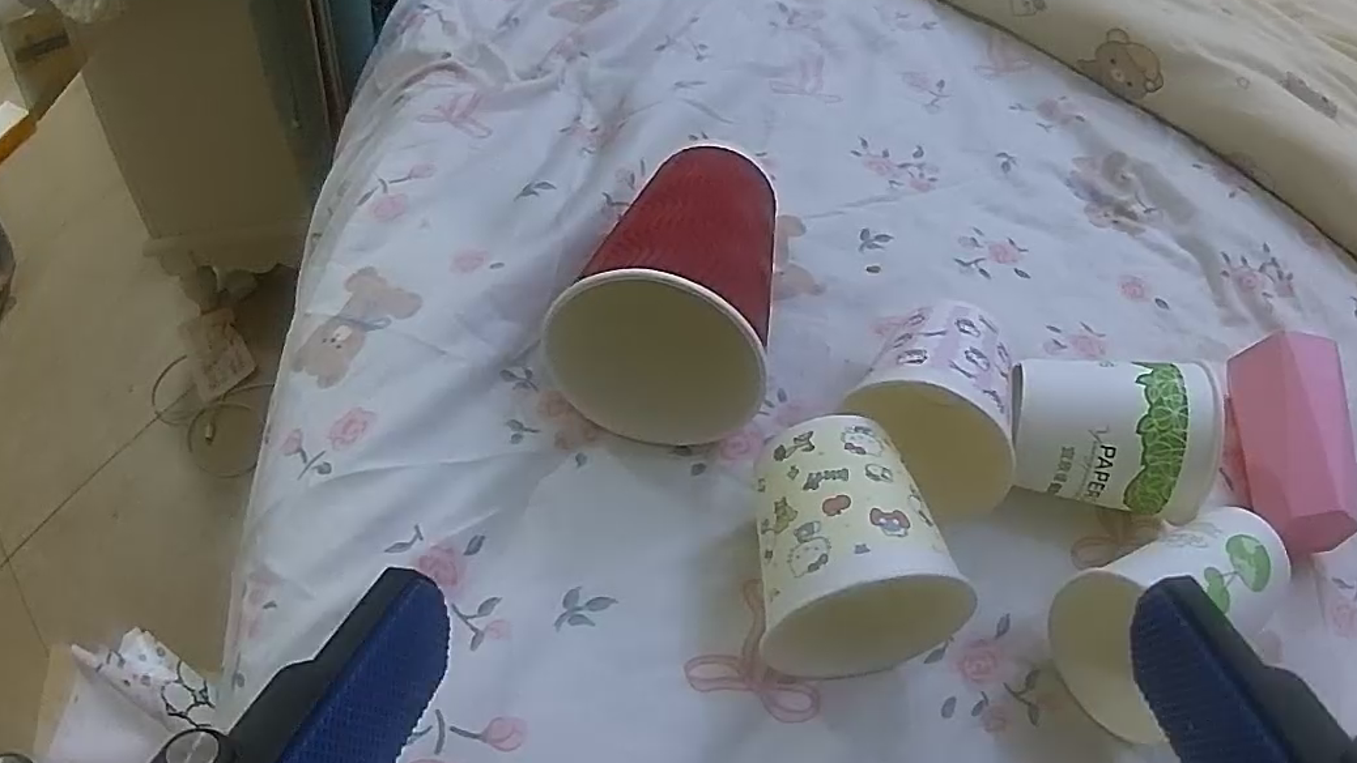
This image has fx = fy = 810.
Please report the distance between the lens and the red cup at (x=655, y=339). 0.286 meters
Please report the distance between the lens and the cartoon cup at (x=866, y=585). 0.221 meters
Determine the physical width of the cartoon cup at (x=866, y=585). 0.057 meters
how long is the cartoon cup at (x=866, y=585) 0.087 meters
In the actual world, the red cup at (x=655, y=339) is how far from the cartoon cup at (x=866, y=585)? 0.118 meters
